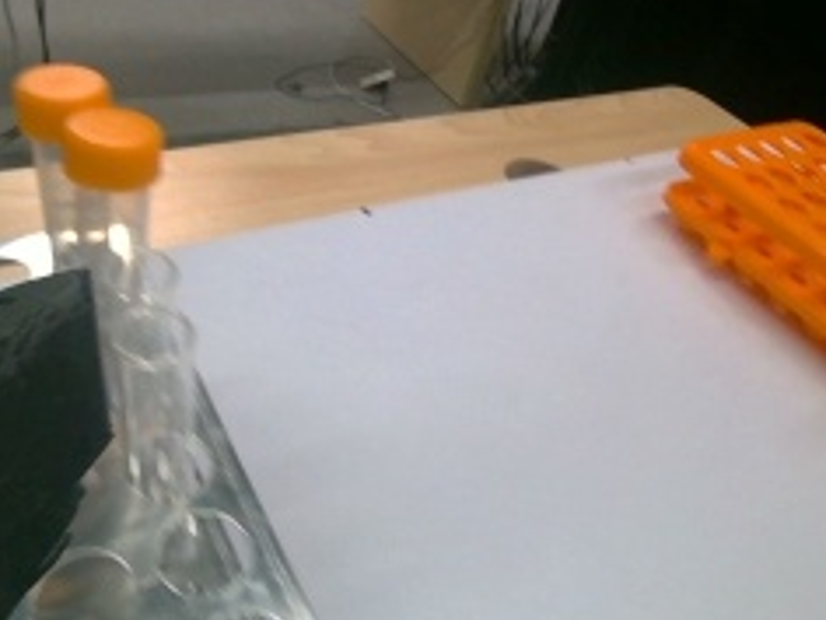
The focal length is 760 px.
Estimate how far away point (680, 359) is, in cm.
34.9
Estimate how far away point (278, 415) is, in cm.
27.5
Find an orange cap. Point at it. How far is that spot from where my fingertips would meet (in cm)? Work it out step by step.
Where the fingertips would meet: at (458, 297), depth ≈ 11.2 cm
Orange cap: at (54, 89), depth ≈ 17.4 cm
Ahead = object depth − fingertip depth = 17.4 − 11.2 = 6.2 cm
Right of the fingertips ≈ -8.7 cm
Down from the fingertips ≈ -4.6 cm
Straight-line distance = √(ahead² + right² + down²) = √(6.2² + (-8.7)² + (-4.6)²) = 11.6 cm
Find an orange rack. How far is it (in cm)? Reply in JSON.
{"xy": [796, 211], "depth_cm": 38.1}
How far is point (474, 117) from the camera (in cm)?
53.1
